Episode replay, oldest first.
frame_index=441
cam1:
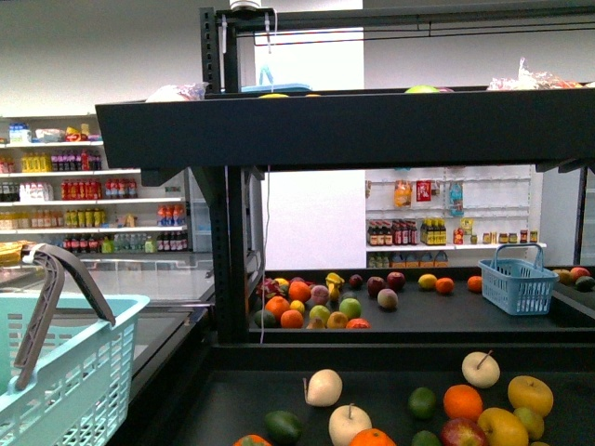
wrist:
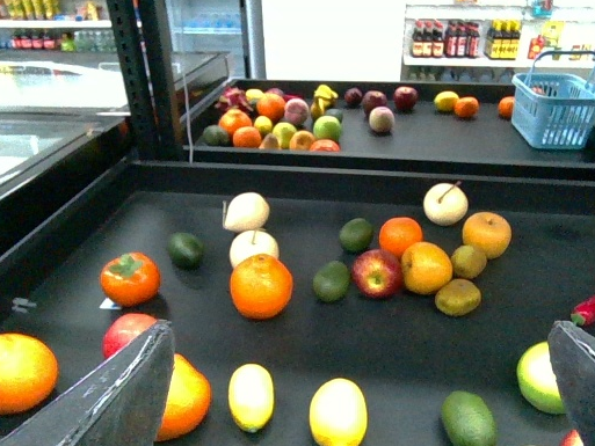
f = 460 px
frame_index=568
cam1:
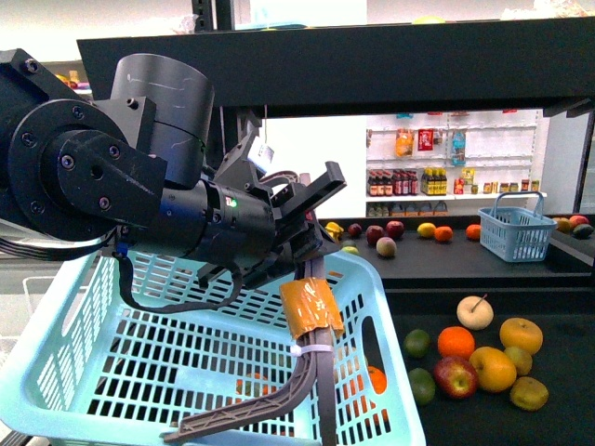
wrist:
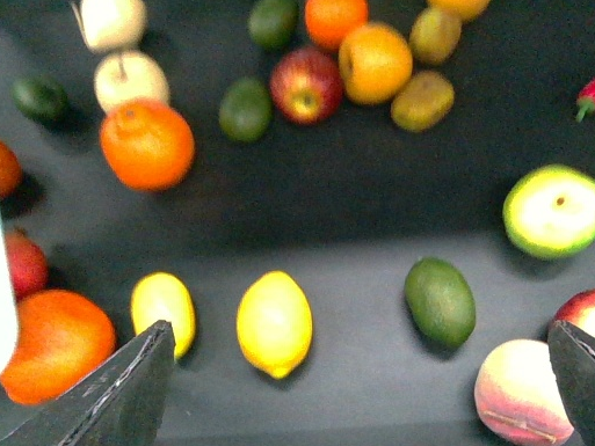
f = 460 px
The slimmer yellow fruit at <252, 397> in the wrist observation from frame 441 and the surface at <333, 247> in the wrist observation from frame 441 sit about 415 millimetres from each other.
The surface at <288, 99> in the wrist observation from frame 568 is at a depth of 513 millimetres.
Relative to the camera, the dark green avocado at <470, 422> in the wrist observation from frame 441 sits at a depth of 500 millimetres.
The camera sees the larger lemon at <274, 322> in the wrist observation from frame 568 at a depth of 386 millimetres.
